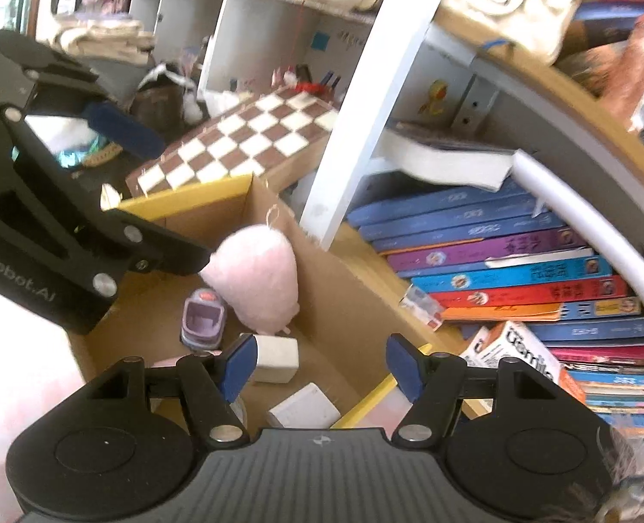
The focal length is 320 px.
| the spot at pixel (429, 288) camera depth | 0.37 m |
| the spot at pixel (576, 372) ↔ the spot at pixel (480, 459) distance | 0.33 m |
| depth of the spot at pixel (301, 379) | 0.30 m |
